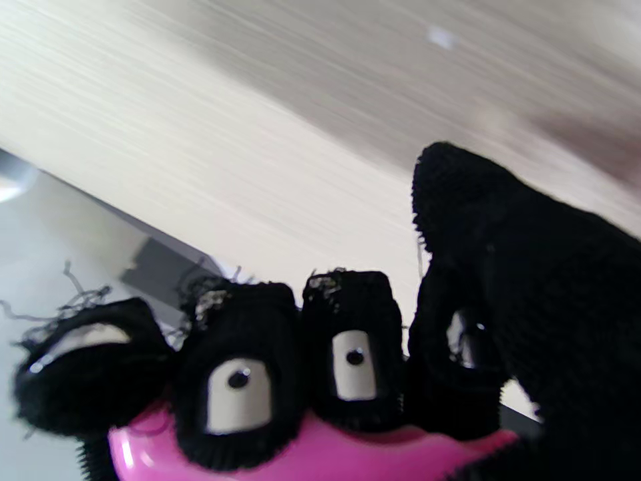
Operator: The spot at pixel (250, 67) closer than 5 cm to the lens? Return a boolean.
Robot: False
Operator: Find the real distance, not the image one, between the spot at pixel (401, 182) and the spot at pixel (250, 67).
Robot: I'd say 6.2 cm.
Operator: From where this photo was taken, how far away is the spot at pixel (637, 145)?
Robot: The depth is 7.7 cm.
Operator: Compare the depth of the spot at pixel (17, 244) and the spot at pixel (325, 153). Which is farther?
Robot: The spot at pixel (17, 244) sits farther back.
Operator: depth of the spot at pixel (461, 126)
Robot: 9.6 cm or so.
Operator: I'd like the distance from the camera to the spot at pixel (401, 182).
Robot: Roughly 13.0 cm.
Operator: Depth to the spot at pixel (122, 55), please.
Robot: Looks like 14.1 cm.
